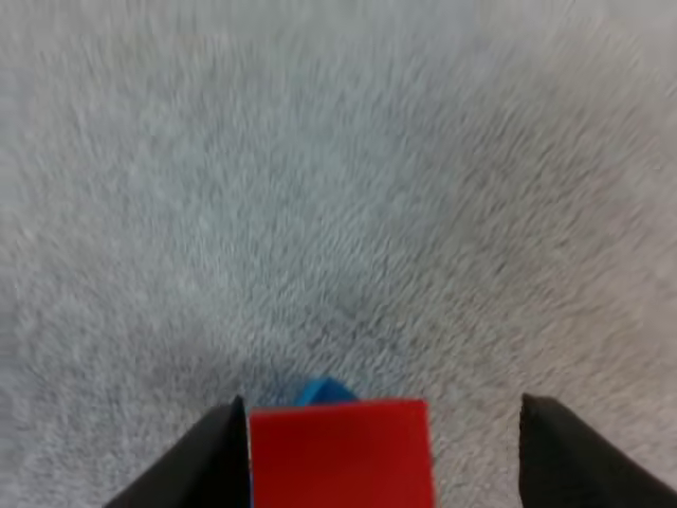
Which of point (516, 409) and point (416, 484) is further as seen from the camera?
point (516, 409)

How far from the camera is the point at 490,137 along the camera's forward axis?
9.28 inches

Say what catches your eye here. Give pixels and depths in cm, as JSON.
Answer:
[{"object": "red cube", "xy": [341, 454], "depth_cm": 13.4}]

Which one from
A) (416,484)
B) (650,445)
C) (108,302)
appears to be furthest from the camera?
(650,445)

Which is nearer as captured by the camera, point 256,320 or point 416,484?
point 416,484

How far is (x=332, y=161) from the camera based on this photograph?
0.738 ft

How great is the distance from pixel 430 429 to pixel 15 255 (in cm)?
14.6

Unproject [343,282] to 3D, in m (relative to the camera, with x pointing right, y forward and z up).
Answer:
(-0.001, 0.221, -0.006)

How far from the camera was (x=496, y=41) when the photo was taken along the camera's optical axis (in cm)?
24.0

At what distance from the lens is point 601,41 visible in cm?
24.8

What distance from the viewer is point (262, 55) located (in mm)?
225

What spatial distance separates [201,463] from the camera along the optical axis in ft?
0.310

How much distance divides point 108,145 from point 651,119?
0.198 metres

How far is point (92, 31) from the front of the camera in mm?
216

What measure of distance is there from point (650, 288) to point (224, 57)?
0.570 ft

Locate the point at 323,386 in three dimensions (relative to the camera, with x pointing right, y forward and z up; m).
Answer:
(-0.006, 0.180, -0.034)

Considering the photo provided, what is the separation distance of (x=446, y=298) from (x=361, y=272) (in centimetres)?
3.2

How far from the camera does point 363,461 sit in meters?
0.135
